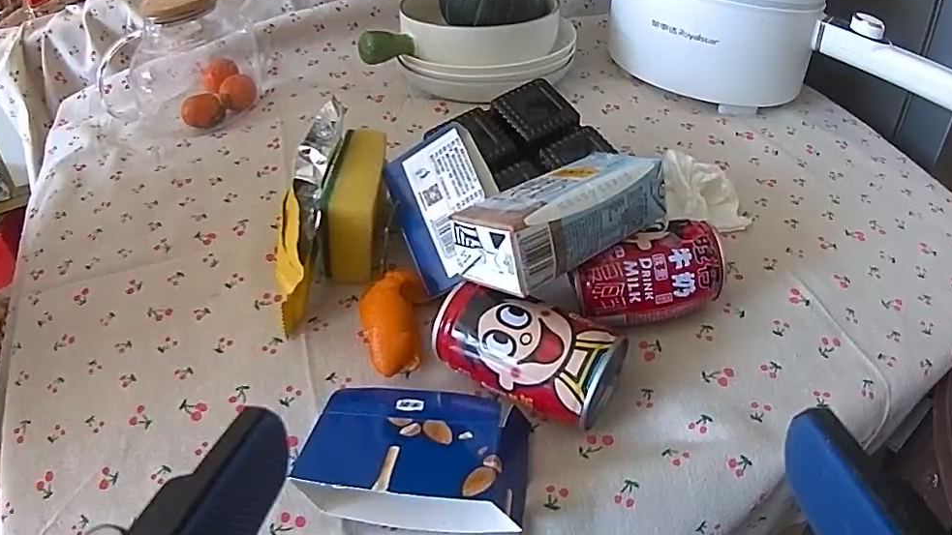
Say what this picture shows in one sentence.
The picture shows an open gripper facing a jumble of drink containers, packaging and other litter on a table with a cherry-print cloth.

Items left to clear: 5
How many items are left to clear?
5 items

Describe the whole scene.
A table covered with a cherry-patterned cloth holds a cluttered pile of red cans, boxes, a carton, a yellow sponge, orange peel and a crumpled tissue. Behind the pile are a glass pitcher with small orange fruits, stacked white dishes and a white electric cooker. The two dark blue tips of an open gripper reach in from the bottom of the view.

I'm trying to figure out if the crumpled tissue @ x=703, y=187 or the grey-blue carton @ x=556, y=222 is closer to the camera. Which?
The grey-blue carton

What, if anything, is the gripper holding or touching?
The gripper is open and holding nothing.

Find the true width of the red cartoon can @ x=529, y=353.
4.8 cm

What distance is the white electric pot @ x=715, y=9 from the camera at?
47.5 cm

